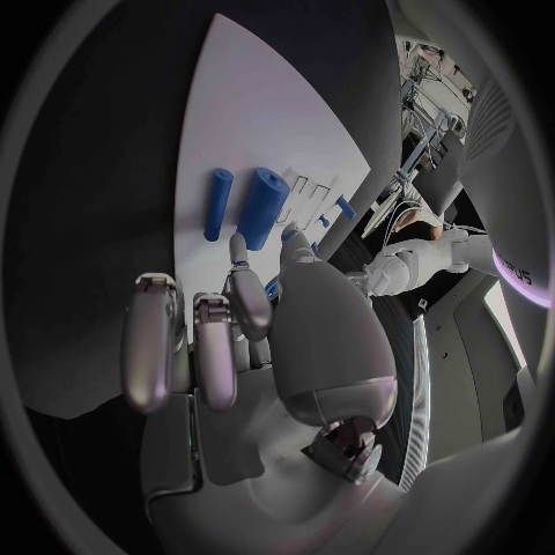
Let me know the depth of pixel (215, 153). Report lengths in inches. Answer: ~3.6 in.
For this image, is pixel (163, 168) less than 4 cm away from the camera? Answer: No.
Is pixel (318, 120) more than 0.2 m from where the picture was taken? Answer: No.
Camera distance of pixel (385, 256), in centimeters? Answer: ~37.1 cm.
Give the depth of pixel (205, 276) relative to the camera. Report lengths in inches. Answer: ~7.3 in.
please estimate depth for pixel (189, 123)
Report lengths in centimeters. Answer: ~6.6 cm.
